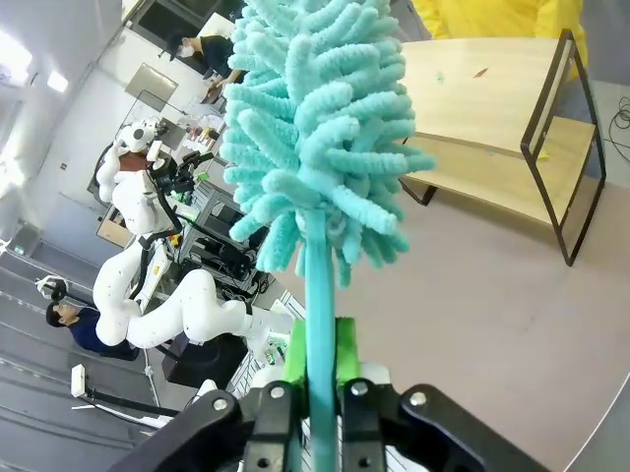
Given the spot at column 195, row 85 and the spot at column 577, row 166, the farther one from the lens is the spot at column 195, row 85.
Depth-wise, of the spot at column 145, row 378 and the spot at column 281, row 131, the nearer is the spot at column 281, row 131.
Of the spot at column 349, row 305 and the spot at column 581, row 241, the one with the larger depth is the spot at column 349, row 305.
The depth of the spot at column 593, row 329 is 18 inches.
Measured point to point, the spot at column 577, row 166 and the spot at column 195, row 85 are 272 inches apart.
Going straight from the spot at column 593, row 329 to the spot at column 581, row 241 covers 7 inches.
